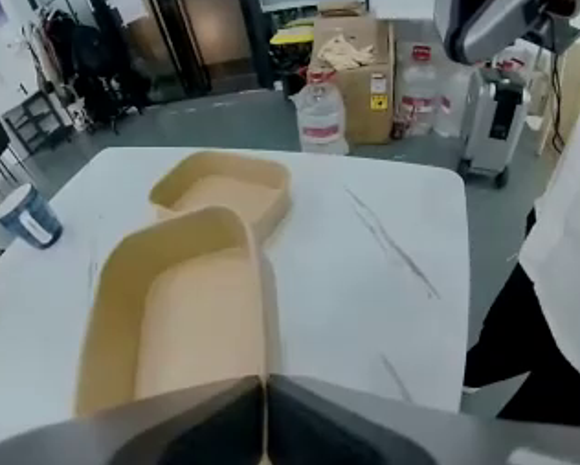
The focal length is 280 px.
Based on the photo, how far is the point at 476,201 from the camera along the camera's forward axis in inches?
48.84

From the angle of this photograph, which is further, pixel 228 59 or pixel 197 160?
pixel 228 59

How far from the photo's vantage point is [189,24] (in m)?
2.171

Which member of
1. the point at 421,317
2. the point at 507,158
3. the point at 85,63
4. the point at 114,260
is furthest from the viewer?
the point at 85,63

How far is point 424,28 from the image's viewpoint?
4.399 feet

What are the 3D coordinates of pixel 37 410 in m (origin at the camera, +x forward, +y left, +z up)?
(0.191, 0.263, -0.189)

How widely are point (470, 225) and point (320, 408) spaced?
1354 millimetres

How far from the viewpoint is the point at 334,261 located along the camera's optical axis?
27.2cm

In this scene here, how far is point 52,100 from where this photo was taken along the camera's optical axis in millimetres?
2481

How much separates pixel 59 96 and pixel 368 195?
12.140ft

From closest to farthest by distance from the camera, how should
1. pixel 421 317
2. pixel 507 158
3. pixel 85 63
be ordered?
1. pixel 421 317
2. pixel 507 158
3. pixel 85 63

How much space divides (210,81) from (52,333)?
2945mm

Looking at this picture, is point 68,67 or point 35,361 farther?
point 68,67

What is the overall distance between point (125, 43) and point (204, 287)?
334.9cm

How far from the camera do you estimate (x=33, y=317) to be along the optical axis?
27.0 centimetres

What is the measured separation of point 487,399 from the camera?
704 mm

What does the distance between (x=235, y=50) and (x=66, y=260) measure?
2.675m

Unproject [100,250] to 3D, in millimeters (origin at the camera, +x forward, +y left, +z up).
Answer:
(331, 261, -24)

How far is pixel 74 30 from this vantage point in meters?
1.795

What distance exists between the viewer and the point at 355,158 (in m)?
0.371

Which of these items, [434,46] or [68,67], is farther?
[68,67]

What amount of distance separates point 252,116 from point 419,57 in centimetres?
129.0

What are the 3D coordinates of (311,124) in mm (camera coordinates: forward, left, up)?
(1442, -118, 582)
